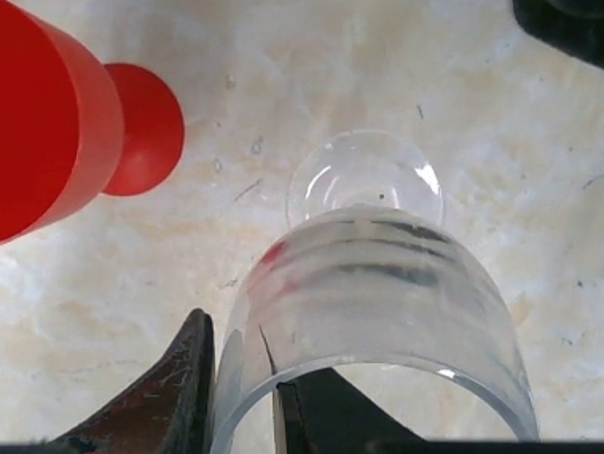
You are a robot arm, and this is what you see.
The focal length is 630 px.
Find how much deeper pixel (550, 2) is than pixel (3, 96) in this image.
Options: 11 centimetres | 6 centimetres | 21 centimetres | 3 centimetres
11 centimetres
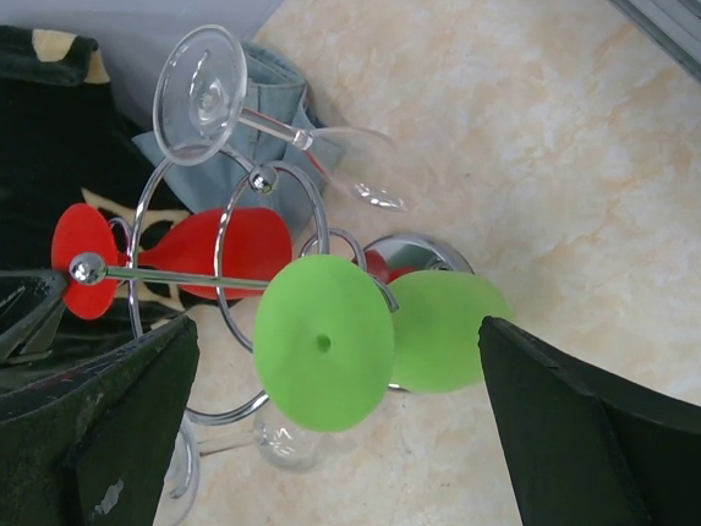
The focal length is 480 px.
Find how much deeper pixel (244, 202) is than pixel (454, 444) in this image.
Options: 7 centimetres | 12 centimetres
12 centimetres
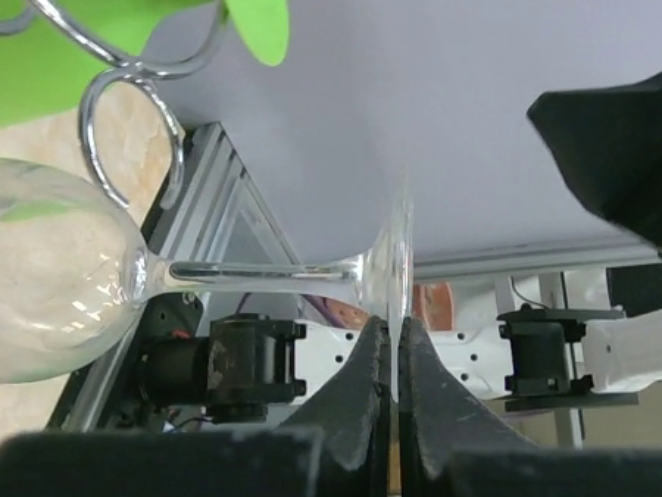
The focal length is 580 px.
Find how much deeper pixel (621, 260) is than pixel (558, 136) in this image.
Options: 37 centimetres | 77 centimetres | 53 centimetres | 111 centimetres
53 centimetres
